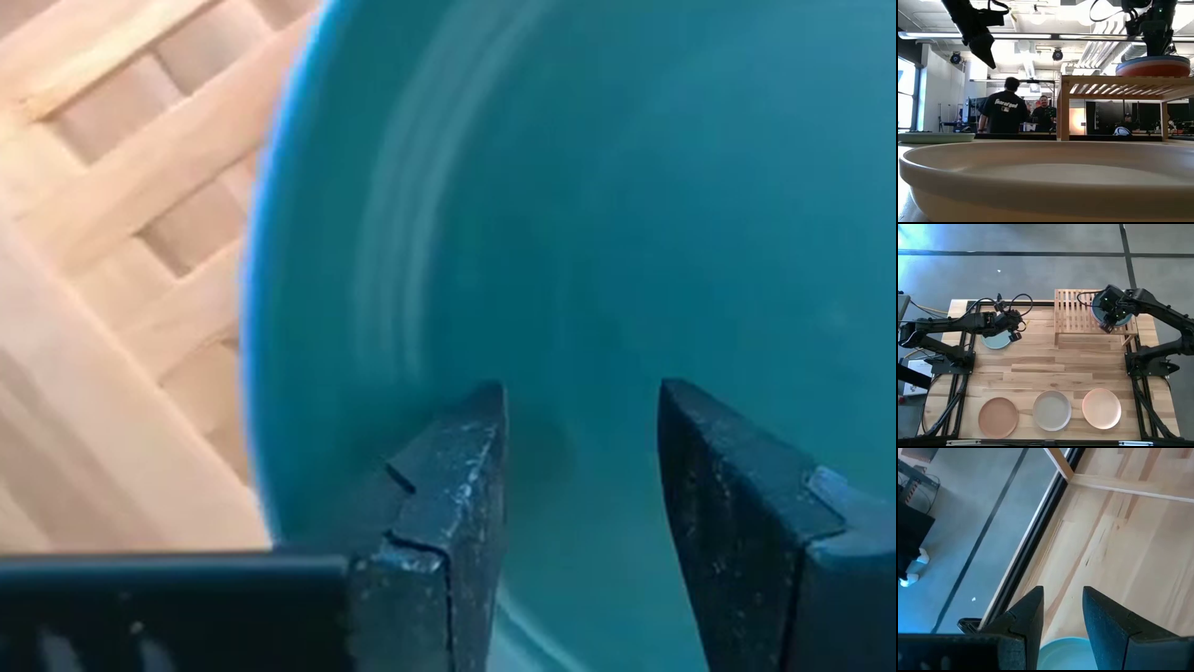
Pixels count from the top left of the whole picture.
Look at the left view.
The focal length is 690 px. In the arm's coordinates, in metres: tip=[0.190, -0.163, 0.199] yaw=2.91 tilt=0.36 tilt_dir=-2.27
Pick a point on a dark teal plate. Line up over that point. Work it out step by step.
Dark teal plate: at (765, 229)
Where the gripper would land: (574, 398)
Gap right in the image ~ 0.036 m
Gap up in the image ~ 0.029 m
Image right, in the arm's axes = (cos(yaw), sin(yaw)) = (cos(2.91), sin(2.91)) = (-0.973, 0.230)
Image up, in the arm's axes = (-sin(yaw), cos(yaw)) = (-0.230, -0.973)
Move = gap right * image right + gap up * image up = 0.036 * (-0.973, 0.230) + 0.029 * (-0.230, -0.973) = (-0.042, -0.020) m
Target = tip + move = (0.190, -0.163) + (-0.042, -0.020) = (0.148, -0.183) m
Length of the move = sqrt((-0.042)**2 + (-0.020)**2) = 0.047 m
Lined up already (within 0.02 m)? 0.047 >= 0.02, so no
